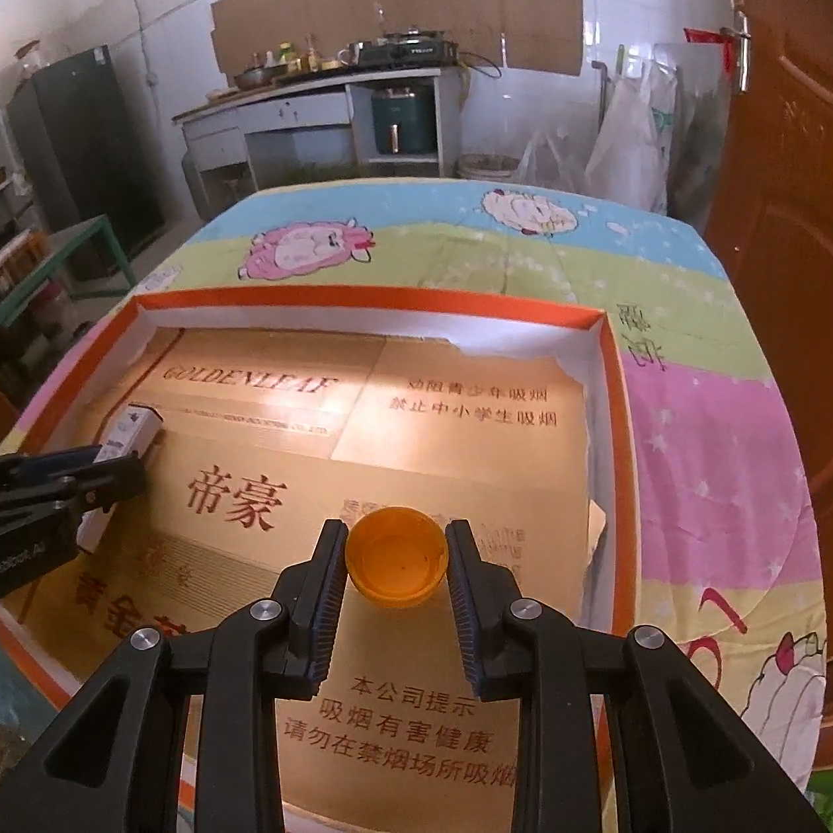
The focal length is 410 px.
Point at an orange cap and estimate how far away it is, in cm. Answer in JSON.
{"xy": [396, 556], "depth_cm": 11.1}
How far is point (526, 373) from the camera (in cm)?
18.7
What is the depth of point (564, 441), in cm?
15.9
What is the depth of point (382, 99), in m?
1.168
